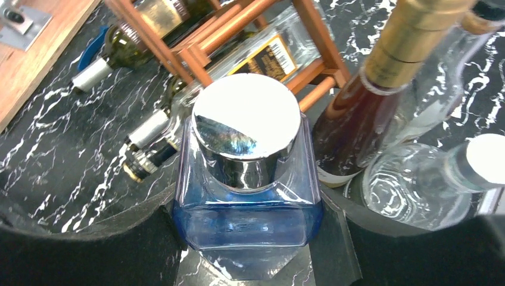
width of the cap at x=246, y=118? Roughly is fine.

3 cm

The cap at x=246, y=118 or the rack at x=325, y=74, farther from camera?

the rack

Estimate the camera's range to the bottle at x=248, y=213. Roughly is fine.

9 cm

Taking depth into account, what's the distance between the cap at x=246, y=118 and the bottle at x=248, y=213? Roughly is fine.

3 cm

